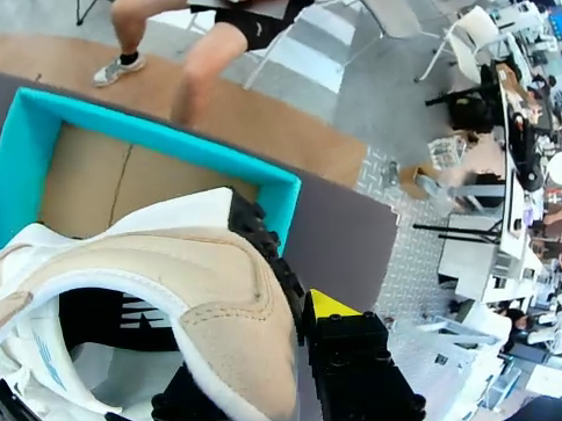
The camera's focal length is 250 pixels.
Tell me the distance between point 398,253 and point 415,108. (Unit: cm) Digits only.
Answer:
110.8
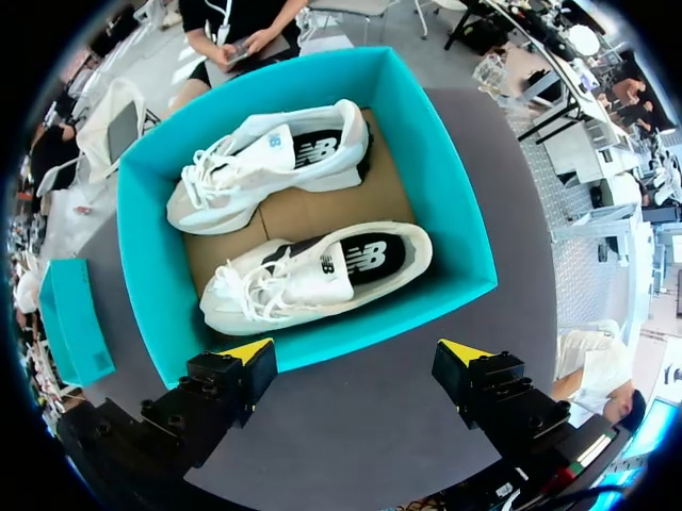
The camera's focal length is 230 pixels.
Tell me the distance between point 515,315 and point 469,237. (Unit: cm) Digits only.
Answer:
26.8
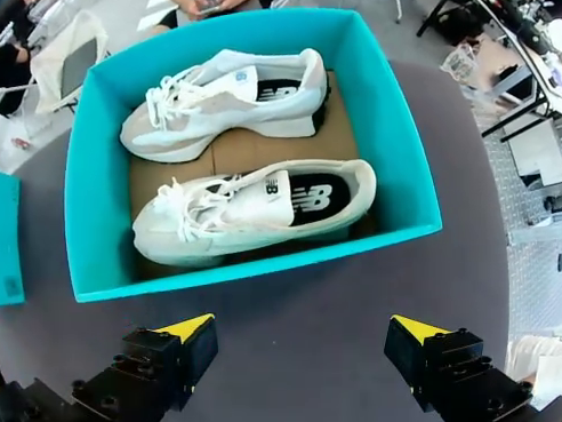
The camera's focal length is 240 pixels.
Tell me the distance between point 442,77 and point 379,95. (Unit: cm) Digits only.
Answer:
32.9
